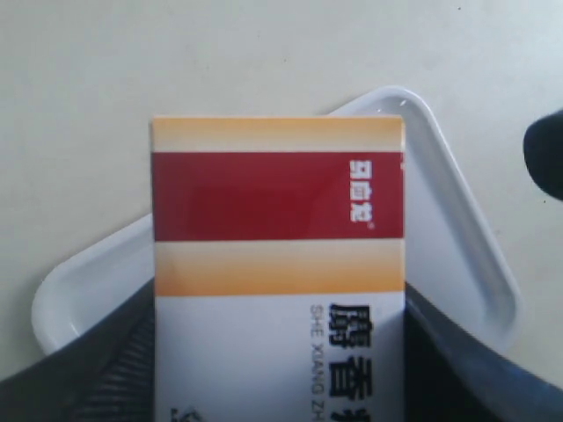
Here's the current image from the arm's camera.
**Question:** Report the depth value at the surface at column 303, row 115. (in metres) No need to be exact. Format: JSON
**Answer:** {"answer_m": 0.27}

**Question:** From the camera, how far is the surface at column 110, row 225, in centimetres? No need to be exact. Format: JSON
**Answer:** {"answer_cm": 24}

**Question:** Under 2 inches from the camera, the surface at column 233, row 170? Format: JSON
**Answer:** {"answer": false}

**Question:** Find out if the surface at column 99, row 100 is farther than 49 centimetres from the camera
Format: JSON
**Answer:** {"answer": false}

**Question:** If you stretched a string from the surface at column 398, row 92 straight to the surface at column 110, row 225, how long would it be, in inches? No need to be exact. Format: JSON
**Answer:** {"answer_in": 8}

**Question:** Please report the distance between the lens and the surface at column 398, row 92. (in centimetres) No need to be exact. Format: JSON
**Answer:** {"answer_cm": 27}

